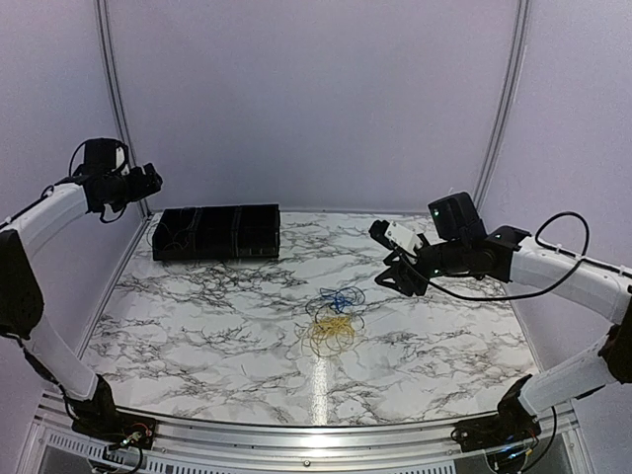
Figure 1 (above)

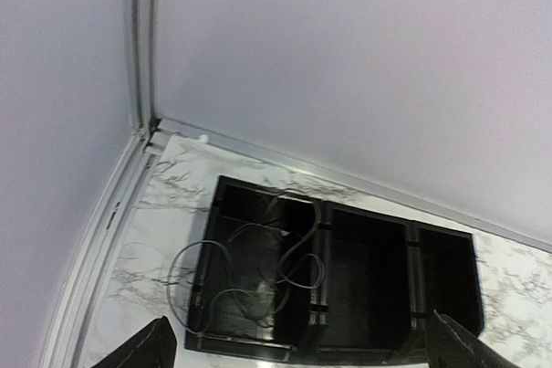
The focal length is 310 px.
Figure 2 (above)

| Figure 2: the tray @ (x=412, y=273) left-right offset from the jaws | 134 millimeters right. |
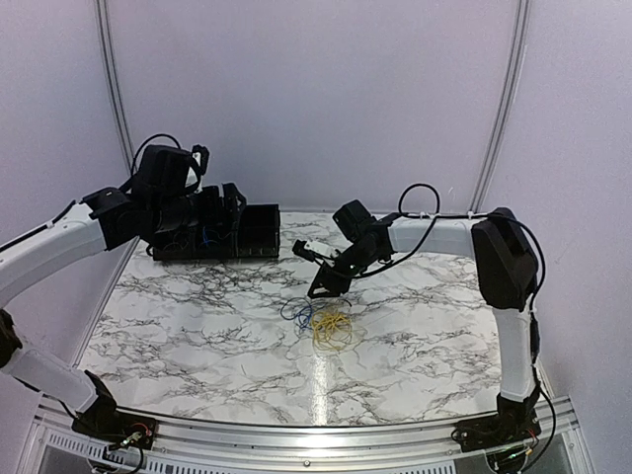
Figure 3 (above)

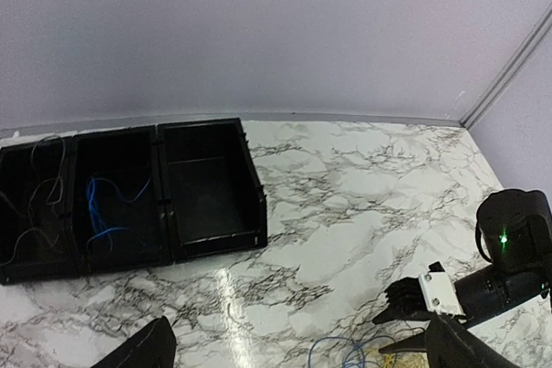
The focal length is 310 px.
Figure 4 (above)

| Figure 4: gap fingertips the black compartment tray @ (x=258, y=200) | 274 millimeters. |
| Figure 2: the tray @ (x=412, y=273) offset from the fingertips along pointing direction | 195 millimeters. |
